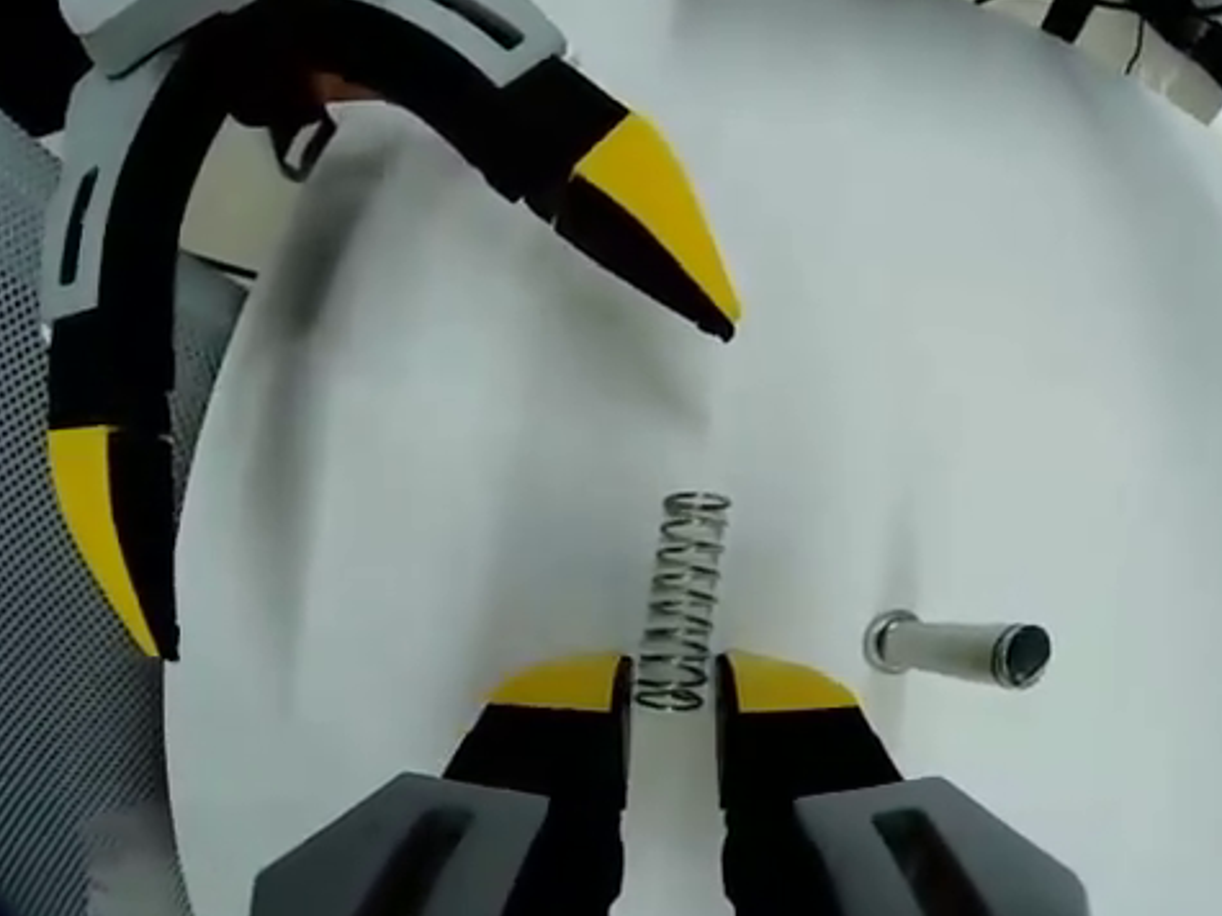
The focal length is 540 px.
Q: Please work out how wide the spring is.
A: The spring measures 16 millimetres across.
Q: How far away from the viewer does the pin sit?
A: From where the picture was taken, the pin is about 84 millimetres away.
